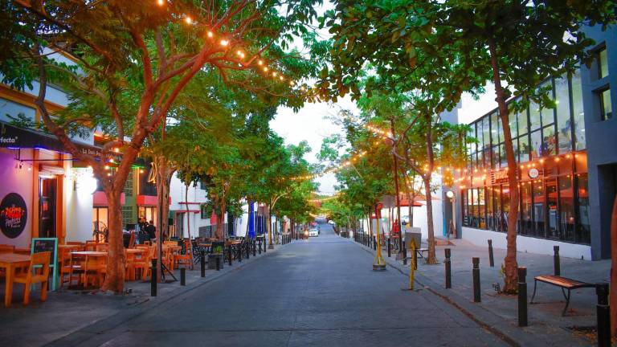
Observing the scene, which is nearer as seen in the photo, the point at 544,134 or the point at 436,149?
the point at 544,134

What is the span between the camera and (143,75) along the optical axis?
14305mm

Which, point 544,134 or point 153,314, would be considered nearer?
point 153,314

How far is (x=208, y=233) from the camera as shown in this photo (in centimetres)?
4931

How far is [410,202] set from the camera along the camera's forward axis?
30.0 m

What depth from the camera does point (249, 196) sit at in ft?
113

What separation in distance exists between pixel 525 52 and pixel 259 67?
645 cm

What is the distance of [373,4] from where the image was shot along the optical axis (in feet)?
32.6

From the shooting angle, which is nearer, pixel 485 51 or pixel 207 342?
pixel 207 342

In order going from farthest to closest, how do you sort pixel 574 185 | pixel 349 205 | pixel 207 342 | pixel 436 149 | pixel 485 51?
pixel 349 205 → pixel 436 149 → pixel 574 185 → pixel 485 51 → pixel 207 342

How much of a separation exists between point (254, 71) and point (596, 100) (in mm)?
12105

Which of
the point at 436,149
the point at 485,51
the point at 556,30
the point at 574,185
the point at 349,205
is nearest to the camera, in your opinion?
the point at 556,30

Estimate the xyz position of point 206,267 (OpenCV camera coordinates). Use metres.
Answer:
(-4.23, 3.87, 21.75)

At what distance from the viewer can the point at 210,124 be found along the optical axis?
16.9 meters

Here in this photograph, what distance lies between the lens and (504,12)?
9.19 m

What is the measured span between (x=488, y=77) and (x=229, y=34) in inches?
261

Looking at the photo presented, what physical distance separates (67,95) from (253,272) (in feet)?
30.9

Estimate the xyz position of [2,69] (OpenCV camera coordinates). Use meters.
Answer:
(-5.97, -2.03, 10.28)

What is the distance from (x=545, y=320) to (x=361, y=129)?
18.7 meters

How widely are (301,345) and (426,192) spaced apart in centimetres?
1464

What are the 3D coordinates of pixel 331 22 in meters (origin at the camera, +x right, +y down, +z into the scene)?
(0.40, -2.64, 9.23)

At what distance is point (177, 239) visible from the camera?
2570 cm

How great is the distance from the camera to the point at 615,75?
17.0 m
